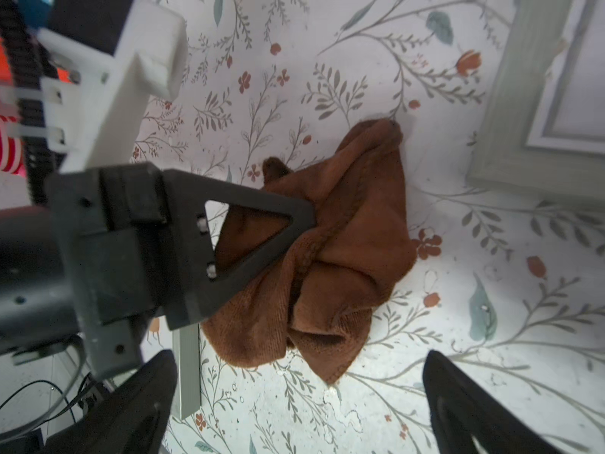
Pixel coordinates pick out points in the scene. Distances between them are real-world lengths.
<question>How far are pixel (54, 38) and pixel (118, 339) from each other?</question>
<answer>11.3cm</answer>
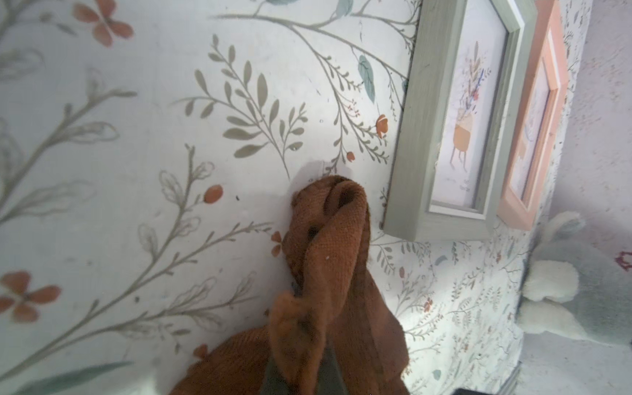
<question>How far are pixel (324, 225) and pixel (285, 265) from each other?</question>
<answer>2.7cm</answer>
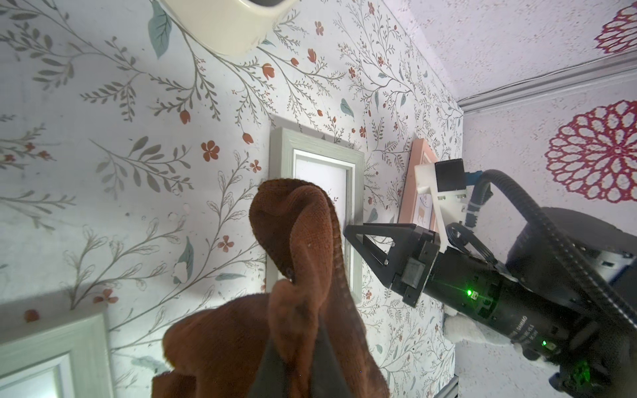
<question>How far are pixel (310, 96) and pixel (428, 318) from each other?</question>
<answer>50.7cm</answer>
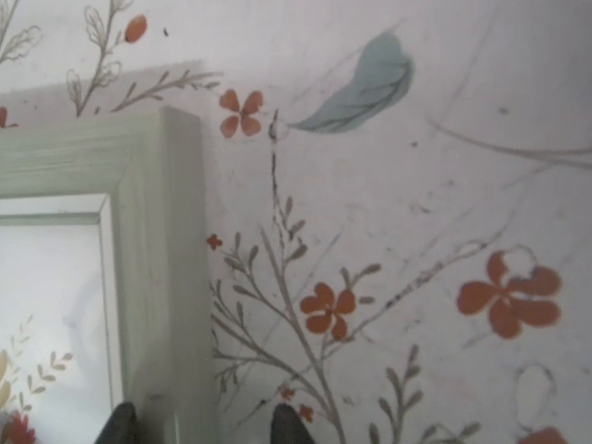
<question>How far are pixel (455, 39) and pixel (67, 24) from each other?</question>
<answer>10.3cm</answer>
